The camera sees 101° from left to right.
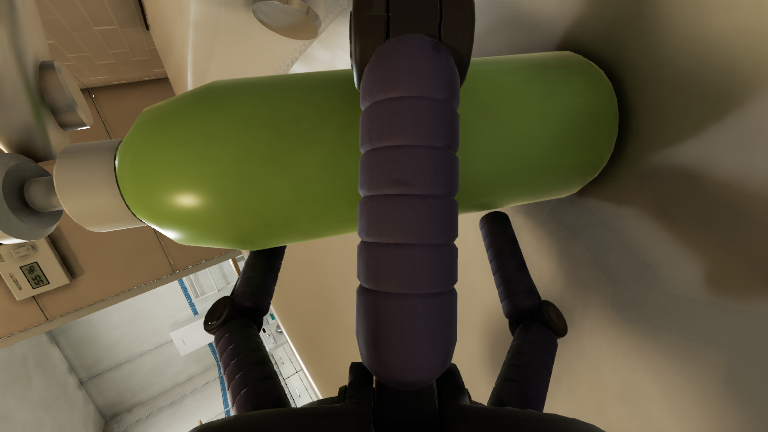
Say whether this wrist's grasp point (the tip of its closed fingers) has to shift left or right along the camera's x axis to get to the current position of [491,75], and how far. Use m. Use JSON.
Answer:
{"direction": "right", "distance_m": 0.030}

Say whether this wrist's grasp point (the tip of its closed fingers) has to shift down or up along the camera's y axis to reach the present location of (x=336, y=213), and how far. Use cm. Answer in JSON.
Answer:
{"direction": "down", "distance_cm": 1.9}

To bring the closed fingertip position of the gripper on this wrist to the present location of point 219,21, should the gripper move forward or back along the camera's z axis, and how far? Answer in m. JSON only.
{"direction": "forward", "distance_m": 0.044}

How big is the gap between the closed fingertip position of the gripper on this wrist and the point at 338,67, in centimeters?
15.7

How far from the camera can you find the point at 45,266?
0.69 m

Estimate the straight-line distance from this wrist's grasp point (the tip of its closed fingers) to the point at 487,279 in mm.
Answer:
98

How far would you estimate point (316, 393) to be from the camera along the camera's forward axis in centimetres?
30.9

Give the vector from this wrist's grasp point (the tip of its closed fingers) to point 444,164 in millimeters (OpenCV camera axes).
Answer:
(5, 13, -90)

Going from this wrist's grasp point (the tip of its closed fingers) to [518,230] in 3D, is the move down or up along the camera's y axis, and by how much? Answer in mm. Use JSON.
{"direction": "down", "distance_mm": 27}

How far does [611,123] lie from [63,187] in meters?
0.16

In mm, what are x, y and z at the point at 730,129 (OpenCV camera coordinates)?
(97, -24, 90)

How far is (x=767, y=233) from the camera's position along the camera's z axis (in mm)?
87

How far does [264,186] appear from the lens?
0.270 feet

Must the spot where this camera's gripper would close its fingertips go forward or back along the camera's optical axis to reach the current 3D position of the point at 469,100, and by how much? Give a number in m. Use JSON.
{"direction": "back", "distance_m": 0.039}

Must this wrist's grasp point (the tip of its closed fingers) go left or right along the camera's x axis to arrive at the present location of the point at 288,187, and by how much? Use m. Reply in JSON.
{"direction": "left", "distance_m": 0.027}

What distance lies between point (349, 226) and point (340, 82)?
0.136 ft

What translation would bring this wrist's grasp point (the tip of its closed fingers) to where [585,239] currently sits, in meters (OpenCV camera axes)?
(0.083, 0.029, 0.006)

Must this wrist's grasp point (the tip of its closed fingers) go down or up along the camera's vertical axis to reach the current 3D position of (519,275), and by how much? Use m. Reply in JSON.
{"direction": "down", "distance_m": 0.042}

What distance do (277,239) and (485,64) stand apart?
8.3 cm

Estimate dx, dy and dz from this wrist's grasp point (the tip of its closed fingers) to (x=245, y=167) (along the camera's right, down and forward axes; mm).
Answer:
(-37, 7, -49)
